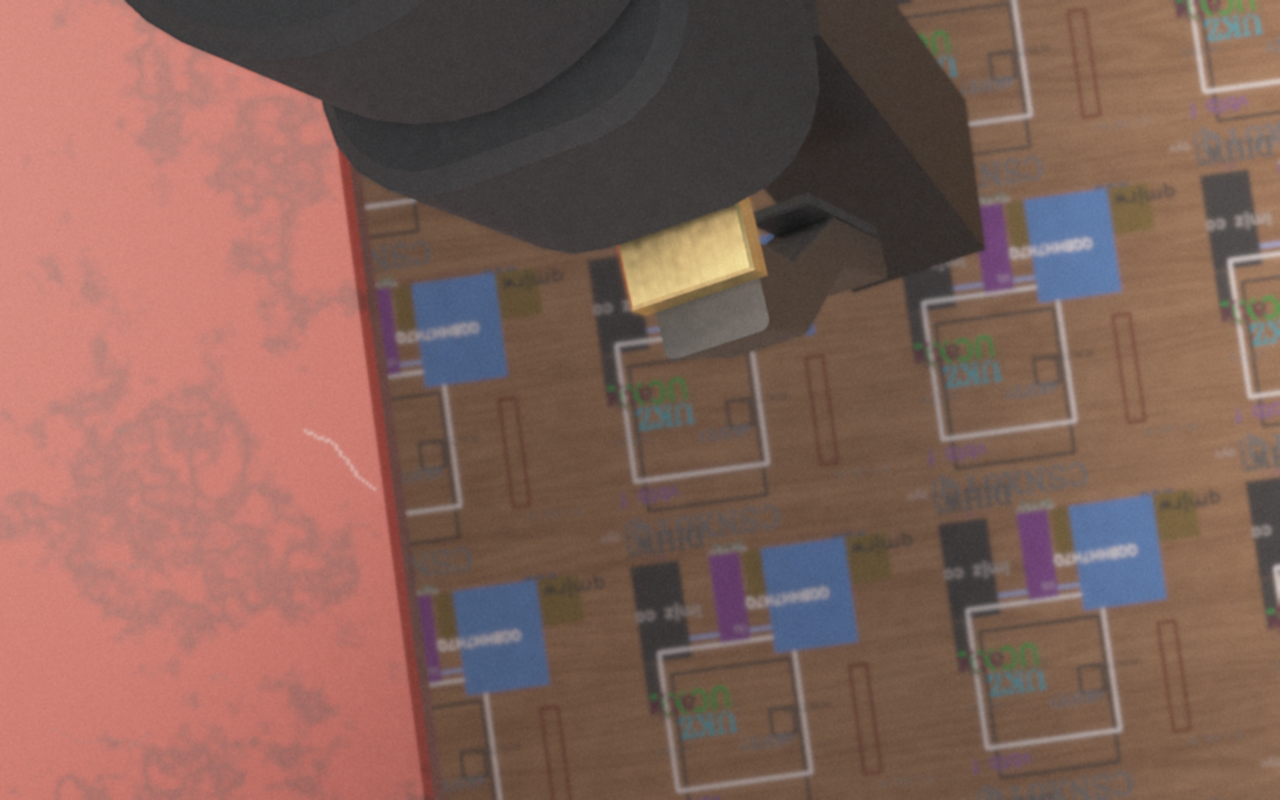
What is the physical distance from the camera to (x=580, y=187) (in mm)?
401

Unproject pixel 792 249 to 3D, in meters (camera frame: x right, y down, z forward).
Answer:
(0.024, -0.024, 0.461)

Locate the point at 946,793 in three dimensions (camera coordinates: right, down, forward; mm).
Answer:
(149, 192, 1415)

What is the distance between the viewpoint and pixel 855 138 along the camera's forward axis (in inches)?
19.75

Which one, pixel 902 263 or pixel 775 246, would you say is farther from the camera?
pixel 902 263

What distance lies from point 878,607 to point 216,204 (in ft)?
2.800

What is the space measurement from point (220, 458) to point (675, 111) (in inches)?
9.40

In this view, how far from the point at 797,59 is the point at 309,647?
229 mm

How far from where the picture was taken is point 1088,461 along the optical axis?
142.4cm

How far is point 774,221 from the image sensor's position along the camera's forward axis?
1.568 ft

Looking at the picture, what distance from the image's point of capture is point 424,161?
390 millimetres

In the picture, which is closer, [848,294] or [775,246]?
[775,246]

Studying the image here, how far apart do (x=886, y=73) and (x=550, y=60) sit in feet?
0.470

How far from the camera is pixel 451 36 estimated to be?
357 mm

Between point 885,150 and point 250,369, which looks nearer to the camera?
point 885,150

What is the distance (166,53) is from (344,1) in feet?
0.878

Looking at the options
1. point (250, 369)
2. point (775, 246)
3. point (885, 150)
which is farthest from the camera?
point (250, 369)

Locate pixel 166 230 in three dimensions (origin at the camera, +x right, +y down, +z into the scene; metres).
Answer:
(-0.098, -0.035, 0.604)

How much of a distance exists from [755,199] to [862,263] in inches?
37.24

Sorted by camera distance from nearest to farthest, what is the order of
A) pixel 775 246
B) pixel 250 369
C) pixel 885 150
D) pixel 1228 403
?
pixel 775 246 < pixel 885 150 < pixel 250 369 < pixel 1228 403

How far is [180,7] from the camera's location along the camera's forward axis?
357 mm

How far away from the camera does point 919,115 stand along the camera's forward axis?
51.8 centimetres

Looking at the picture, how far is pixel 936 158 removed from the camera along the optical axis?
0.520 metres
